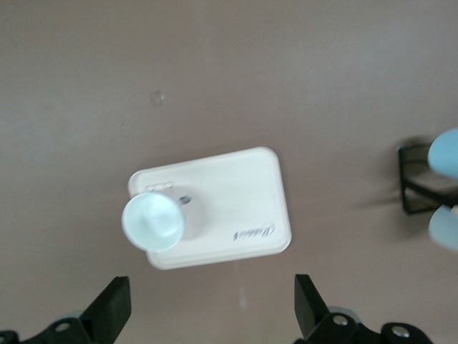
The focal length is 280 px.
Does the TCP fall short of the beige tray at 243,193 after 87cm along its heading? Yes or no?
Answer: no
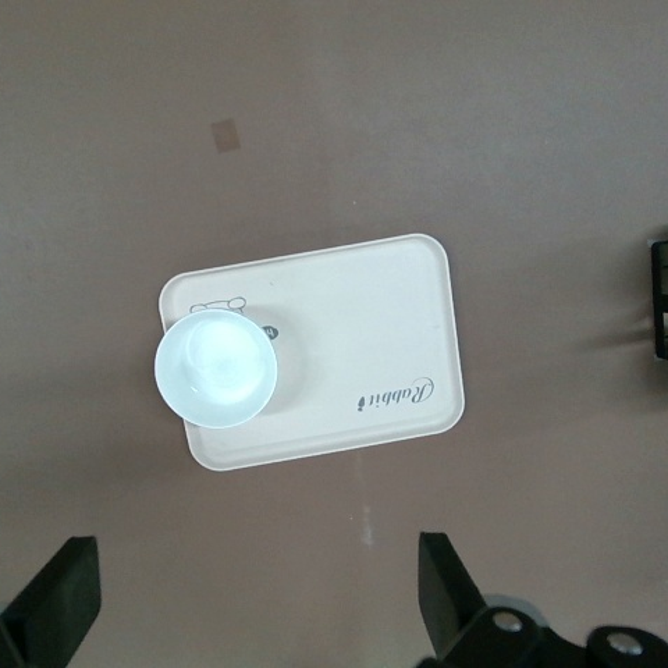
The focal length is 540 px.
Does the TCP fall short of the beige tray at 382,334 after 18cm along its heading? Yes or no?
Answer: yes
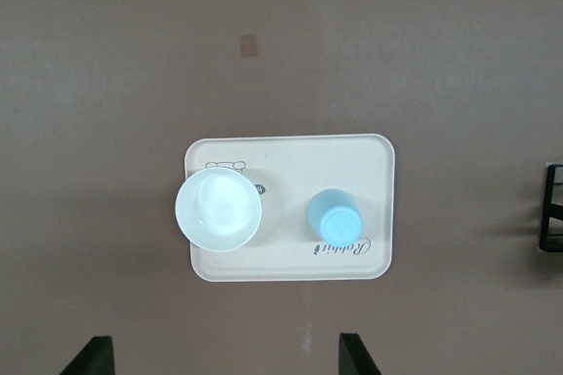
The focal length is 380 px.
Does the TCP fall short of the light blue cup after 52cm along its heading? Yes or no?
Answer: no
